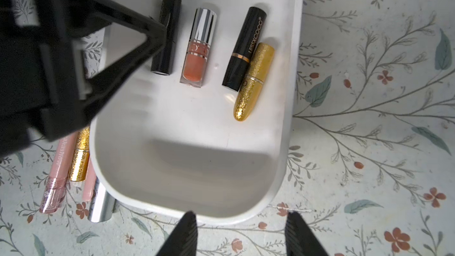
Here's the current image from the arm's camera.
Question: Which of the image's two halves, left or right, should you print if you want the pink tube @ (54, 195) out of the print?
Answer: Right.

Question: If only the gripper can be moved, which way, right or left, should it go in the camera image to line up with the pink tube?
Answer: Left.

Question: With image rows numbered from the top starting at zero, is the row number of the gold lipstick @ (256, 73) smaller than that of the pink tube?
Answer: Yes.

